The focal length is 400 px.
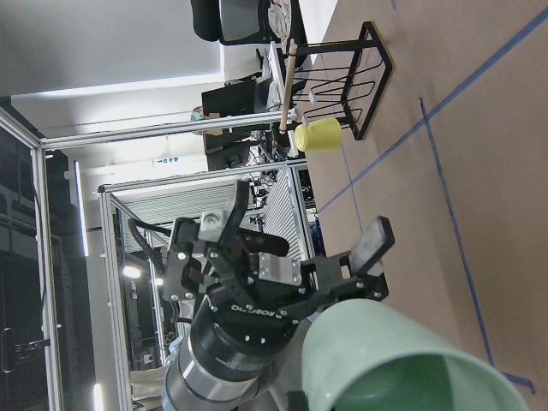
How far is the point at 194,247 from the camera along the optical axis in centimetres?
31.0

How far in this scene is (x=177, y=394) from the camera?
0.372 m

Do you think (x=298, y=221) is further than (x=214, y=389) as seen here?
Yes

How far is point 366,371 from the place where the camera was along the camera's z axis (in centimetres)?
16.9

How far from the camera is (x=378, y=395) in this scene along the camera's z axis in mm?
251

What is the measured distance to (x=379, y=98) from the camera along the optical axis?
799 millimetres

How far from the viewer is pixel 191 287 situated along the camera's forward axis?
331 millimetres

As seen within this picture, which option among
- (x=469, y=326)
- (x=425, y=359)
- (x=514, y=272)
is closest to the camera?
(x=425, y=359)

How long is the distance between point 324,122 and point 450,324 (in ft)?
1.530

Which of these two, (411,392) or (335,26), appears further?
(335,26)

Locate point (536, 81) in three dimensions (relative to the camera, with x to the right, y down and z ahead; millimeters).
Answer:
(283, -133, 427)

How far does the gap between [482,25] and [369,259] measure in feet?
1.198

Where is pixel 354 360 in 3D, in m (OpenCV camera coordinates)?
(0.035, 0.070, 0.178)

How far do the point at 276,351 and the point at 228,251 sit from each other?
10.5cm

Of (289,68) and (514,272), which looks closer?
(514,272)

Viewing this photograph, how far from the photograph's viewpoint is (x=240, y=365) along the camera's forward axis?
34.1 cm

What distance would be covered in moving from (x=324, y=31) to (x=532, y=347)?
1178mm

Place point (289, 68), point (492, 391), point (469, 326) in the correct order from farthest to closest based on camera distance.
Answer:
point (289, 68) > point (469, 326) > point (492, 391)

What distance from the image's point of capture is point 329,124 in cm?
85.4

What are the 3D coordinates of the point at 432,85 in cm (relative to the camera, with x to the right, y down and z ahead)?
(24.5, -18.5, 61.4)

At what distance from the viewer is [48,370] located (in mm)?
1199

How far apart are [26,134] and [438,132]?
122.5 centimetres

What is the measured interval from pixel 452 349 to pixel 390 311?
4.5 centimetres
